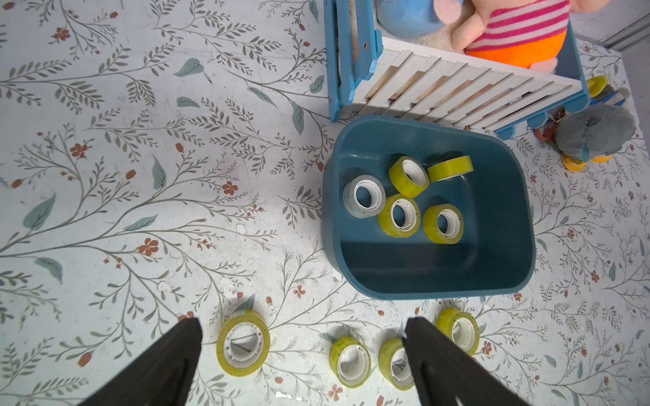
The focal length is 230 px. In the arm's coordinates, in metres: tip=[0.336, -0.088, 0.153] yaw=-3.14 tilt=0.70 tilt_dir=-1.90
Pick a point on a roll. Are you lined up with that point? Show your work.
Roll: pixel (407, 174)
Where the gripper would land, going straight down: (271, 279)
Gap right in the picture ≈ 0.171 m
Gap up in the picture ≈ 0.119 m
Picture right, in the arm's axes = (cos(yaw), sin(yaw)) = (cos(-3.14), sin(-3.14)) = (-1.000, -0.002)
Picture up, in the arm's axes = (-sin(yaw), cos(yaw)) = (0.002, -1.000)
Move = gap right * picture right + gap up * picture up = 0.171 * (-1.000, -0.002) + 0.119 * (0.002, -1.000) = (-0.171, -0.119) m
Goal = tip + move = (0.336, -0.088) + (-0.171, -0.119) = (0.165, -0.207) m
Length of the move = sqrt((-0.171)^2 + (-0.119)^2) = 0.208 m
Lined up (within 0.02 m)? 0.208 >= 0.02, so no
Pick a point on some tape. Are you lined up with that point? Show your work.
Tape: pixel (242, 341)
Where the gripper would land, going straight down: (271, 279)
Gap right in the picture ≈ -0.027 m
Gap up in the picture ≈ -0.054 m
Picture right, in the arm's axes = (cos(yaw), sin(yaw)) = (cos(-3.14), sin(-3.14)) = (-1.000, -0.002)
Picture up, in the arm's axes = (-sin(yaw), cos(yaw)) = (0.002, -1.000)
Move = gap right * picture right + gap up * picture up = -0.027 * (-1.000, -0.002) + (-0.054) * (0.002, -1.000) = (0.027, 0.054) m
Goal = tip + move = (0.336, -0.088) + (0.027, 0.054) = (0.363, -0.034) m
Length of the move = sqrt(0.027^2 + 0.054^2) = 0.060 m
Lined up (within 0.02 m)? 0.060 >= 0.02, so no
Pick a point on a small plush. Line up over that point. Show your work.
Small plush: pixel (513, 31)
Where the gripper would land, going straight down: (271, 279)
Gap right in the picture ≈ 0.250 m
Gap up in the picture ≈ 0.253 m
Picture right, in the arm's axes = (cos(yaw), sin(yaw)) = (cos(-3.14), sin(-3.14)) = (-1.000, -0.002)
Picture up, in the arm's axes = (-sin(yaw), cos(yaw)) = (0.002, -1.000)
Move = gap right * picture right + gap up * picture up = 0.250 * (-1.000, -0.002) + 0.253 * (0.002, -1.000) = (-0.249, -0.254) m
Goal = tip + move = (0.336, -0.088) + (-0.249, -0.254) = (0.087, -0.342) m
Length of the move = sqrt((-0.249)^2 + (-0.254)^2) = 0.356 m
Lined up before moving (within 0.02 m)? 0.356 >= 0.02, so no
